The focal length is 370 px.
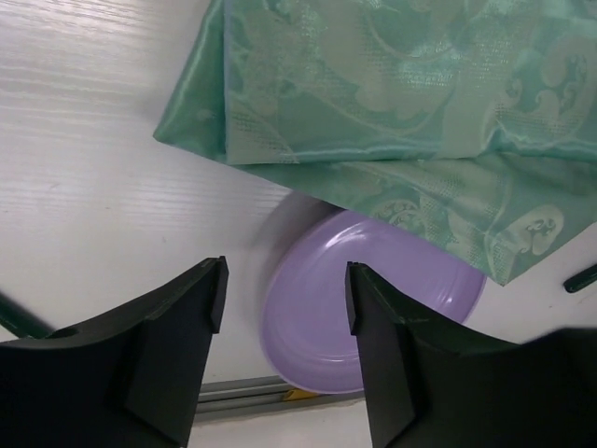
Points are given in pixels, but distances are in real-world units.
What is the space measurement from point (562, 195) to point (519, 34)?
13.3 centimetres

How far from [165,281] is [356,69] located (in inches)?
7.26

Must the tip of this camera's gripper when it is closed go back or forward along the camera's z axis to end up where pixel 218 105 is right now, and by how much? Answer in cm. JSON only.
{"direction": "forward", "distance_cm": 4.9}

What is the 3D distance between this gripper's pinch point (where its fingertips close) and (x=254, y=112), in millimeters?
100

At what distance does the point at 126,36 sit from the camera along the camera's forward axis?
176 mm

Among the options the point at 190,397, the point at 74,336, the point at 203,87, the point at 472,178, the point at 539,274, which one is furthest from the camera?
the point at 539,274

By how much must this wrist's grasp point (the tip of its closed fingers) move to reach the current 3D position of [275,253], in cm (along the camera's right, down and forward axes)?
(-1.1, 0.2, 11.8)

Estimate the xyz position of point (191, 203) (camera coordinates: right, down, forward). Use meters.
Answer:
(-0.067, -0.015, 0.230)

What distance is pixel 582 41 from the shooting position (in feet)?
0.800

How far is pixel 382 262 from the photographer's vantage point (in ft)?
0.976

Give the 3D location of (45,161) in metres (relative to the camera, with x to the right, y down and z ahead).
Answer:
(-0.135, -0.035, 0.194)

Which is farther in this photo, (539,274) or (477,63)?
(539,274)

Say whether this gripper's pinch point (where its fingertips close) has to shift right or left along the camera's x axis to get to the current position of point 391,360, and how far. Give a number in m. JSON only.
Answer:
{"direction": "right", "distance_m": 0.027}

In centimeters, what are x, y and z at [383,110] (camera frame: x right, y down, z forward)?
(5.3, -7.2, 22.6)

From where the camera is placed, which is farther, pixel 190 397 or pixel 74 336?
pixel 190 397

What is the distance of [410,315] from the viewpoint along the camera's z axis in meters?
0.089

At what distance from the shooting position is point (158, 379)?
0.087m

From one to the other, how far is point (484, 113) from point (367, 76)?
0.301 ft

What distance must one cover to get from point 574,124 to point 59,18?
32.3 cm

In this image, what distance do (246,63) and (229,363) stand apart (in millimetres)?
234

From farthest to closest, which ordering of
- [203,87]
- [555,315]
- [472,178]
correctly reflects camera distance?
[555,315]
[472,178]
[203,87]

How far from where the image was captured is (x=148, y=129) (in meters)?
0.200

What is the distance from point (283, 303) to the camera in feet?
0.926

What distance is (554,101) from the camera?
0.258m

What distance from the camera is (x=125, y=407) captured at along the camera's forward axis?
0.071 meters

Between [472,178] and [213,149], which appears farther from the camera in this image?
[472,178]

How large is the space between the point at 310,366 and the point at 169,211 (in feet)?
0.599
